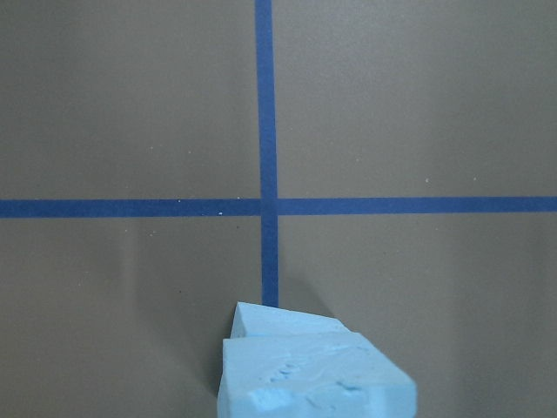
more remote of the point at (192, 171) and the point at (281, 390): the point at (192, 171)
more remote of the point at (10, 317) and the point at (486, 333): the point at (486, 333)
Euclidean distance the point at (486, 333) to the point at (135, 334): 21 cm
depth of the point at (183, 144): 23 cm
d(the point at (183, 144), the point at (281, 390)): 15 cm
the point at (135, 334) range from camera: 23 cm
